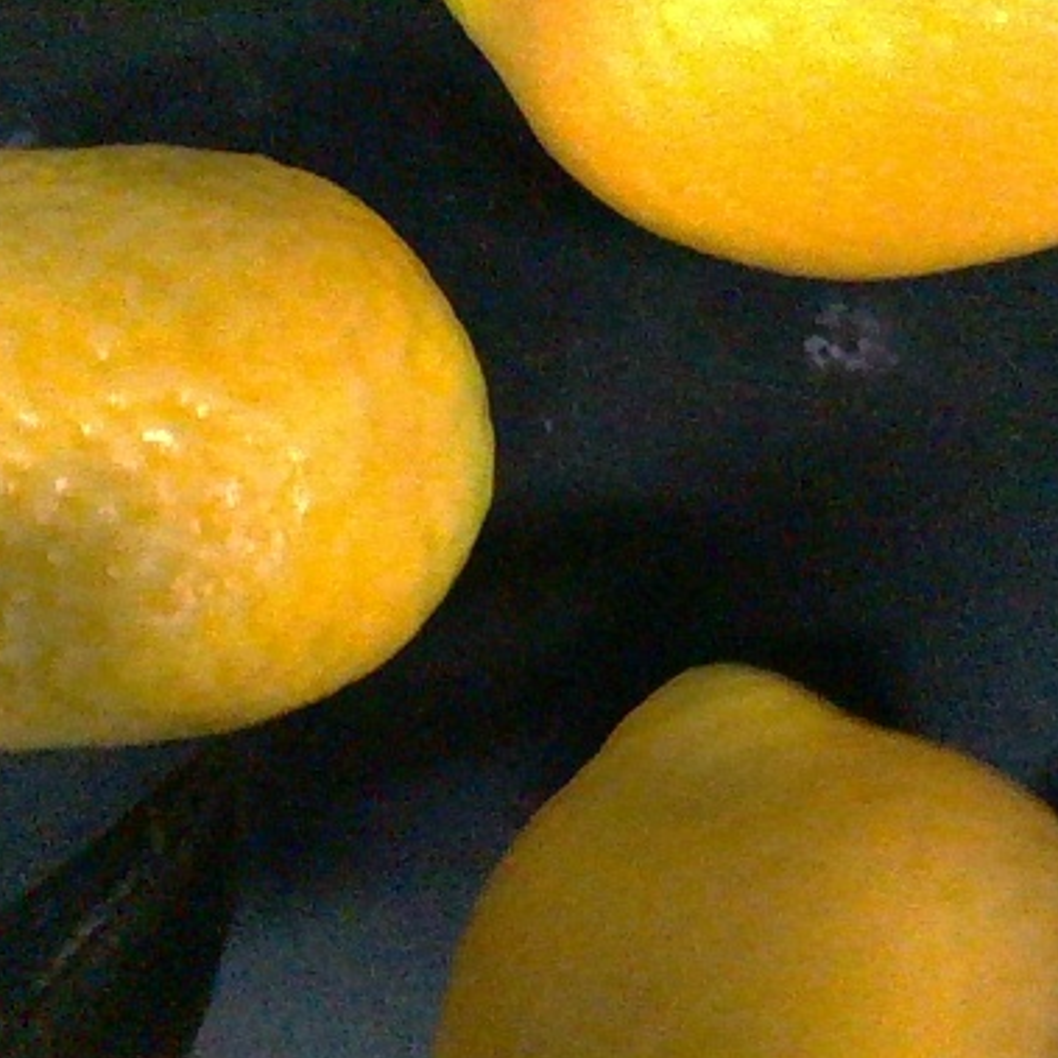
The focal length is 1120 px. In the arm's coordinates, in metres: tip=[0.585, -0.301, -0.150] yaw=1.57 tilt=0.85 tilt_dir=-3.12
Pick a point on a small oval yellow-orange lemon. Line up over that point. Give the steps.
Small oval yellow-orange lemon: at (808, 981)
Spot straight below the gripper: (670, 796)
Gap right in the picture ≈ 0.007 m
Gap up in the picture ≈ -0.014 m
Picture right, in the arm's axes = (cos(yaw), sin(yaw)) = (cos(1.57), sin(1.57)) = (0.001, 1.000)
Picture up, in the arm's axes = (-sin(yaw), cos(yaw)) = (-1.000, 0.001)
Move = gap right × picture right + gap up × picture up = 0.007 × (0.001, 1.000) + (-0.014) × (-1.000, 0.001) = (0.014, 0.007) m
New position = tip + move = (0.585, -0.301) + (0.014, 0.007) = (0.599, -0.294) m
Distance to move = √(0.014² + 0.007²) = 0.016 m
Lined up before the move (within 0.02 m)? 0.016 < 0.02, so yes
